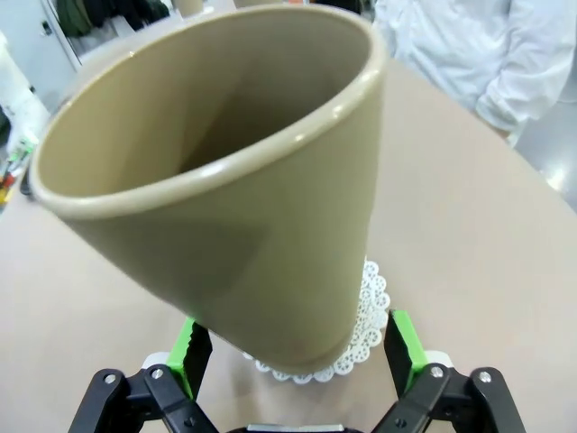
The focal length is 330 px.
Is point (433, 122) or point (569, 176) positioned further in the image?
point (569, 176)

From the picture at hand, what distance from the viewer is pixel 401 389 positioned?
0.331 ft

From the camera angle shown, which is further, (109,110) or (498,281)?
(498,281)

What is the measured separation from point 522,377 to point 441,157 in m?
0.18

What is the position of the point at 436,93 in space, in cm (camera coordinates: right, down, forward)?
(15.3, -13.9, 30.0)

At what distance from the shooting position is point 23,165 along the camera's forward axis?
0.69m

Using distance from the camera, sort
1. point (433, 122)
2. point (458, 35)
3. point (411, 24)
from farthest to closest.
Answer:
point (411, 24), point (458, 35), point (433, 122)

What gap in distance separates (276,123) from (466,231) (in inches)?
6.12

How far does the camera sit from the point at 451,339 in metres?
0.16

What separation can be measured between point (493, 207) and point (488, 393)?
0.561 ft

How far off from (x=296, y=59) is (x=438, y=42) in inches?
21.42

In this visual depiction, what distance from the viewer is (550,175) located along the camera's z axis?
1.25 meters

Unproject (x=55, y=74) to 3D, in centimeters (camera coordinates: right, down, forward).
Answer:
(-289.5, -186.8, 296.5)

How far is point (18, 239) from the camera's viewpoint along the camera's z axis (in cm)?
30.2

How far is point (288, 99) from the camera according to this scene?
0.10 metres

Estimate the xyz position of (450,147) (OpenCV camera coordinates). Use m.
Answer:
(0.135, -0.066, 0.248)

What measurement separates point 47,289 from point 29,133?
736 mm

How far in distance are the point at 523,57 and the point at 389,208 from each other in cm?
41.7

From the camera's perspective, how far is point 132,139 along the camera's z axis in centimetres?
9.5

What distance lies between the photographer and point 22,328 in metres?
0.22

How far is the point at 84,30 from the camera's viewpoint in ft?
8.51

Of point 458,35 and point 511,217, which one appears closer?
point 511,217

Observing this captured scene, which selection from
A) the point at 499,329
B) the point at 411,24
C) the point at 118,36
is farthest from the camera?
the point at 118,36
